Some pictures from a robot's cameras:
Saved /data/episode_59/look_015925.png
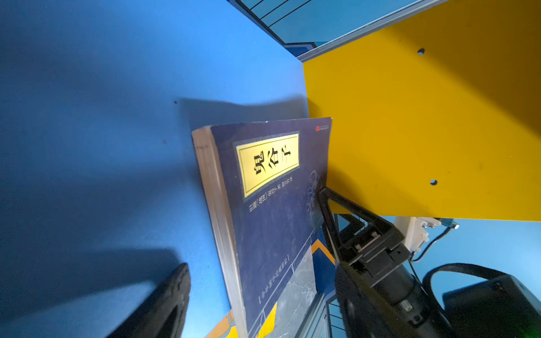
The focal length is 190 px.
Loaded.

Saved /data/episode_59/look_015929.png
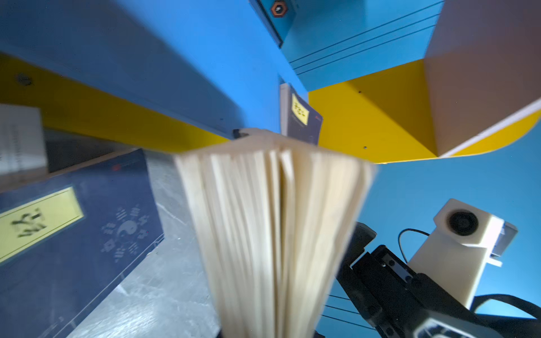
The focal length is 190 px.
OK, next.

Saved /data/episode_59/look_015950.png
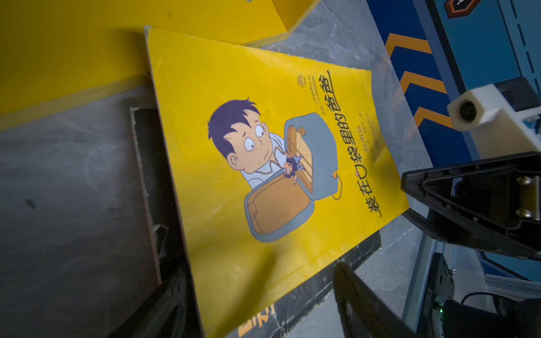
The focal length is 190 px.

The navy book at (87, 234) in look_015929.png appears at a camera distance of 18 centimeters.
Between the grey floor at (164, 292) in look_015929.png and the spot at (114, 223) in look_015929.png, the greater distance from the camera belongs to the spot at (114, 223) in look_015929.png.
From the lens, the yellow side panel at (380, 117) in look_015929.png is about 43 centimeters away.
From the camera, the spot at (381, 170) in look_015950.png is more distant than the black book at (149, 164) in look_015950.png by 10 centimeters.
